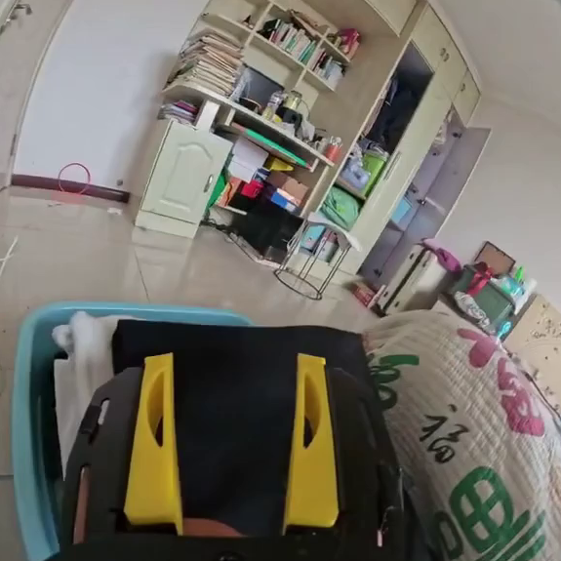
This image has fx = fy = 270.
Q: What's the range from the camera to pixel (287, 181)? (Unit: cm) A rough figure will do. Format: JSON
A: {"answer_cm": 232}
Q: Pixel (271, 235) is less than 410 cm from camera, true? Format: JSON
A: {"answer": true}
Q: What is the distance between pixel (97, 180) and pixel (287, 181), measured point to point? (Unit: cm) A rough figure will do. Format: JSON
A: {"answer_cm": 159}
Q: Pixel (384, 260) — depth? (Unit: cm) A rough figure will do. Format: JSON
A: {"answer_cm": 324}
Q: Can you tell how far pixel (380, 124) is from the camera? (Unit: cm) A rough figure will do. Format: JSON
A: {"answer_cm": 244}
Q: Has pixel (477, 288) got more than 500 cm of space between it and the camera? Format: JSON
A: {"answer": false}
